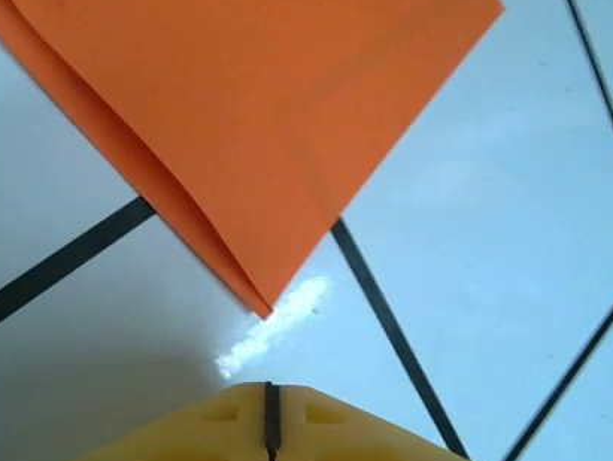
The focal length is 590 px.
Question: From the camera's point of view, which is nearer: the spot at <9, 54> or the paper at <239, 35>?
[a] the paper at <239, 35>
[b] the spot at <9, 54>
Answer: b

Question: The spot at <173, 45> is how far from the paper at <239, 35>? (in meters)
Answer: 0.013 m

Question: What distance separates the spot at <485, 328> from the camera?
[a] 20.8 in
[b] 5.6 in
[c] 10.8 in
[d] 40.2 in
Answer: b

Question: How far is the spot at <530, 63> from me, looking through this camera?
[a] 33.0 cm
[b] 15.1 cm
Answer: b

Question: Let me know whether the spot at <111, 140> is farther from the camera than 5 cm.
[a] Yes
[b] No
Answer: a

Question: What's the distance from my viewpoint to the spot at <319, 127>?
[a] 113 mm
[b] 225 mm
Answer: a

